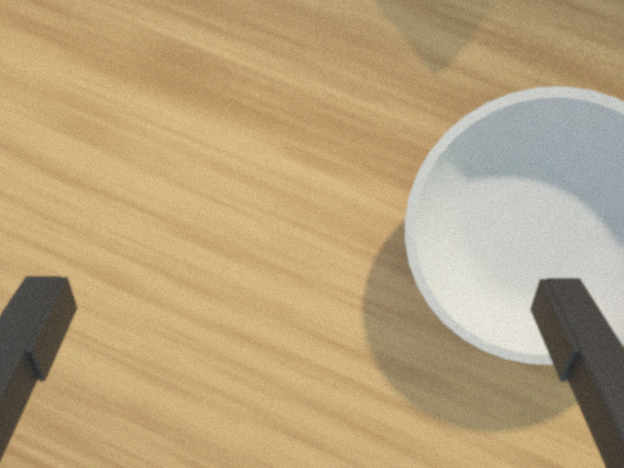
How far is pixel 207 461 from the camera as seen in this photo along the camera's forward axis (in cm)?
22.4

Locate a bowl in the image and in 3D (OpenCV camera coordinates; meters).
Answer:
[551,216], at (0.076, -0.005, 0.185)

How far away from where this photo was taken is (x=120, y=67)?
20.7cm

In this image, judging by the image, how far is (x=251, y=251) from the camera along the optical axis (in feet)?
0.683

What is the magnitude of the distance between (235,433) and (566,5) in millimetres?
184

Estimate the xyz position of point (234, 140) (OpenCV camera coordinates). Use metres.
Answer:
(-0.027, -0.032, 0.203)

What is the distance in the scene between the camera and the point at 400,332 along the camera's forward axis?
0.666ft

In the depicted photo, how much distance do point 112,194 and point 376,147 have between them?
0.319 ft

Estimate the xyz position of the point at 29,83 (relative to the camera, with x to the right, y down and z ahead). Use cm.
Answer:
(-10.2, -5.5, 21.4)

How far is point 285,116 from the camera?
0.653 feet

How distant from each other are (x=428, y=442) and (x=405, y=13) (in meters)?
0.146

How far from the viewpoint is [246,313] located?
0.212m

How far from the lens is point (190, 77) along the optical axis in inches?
7.99

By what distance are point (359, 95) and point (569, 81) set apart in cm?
6.6

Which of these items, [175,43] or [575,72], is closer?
[575,72]

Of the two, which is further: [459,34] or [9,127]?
[9,127]

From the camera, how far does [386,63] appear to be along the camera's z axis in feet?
0.625
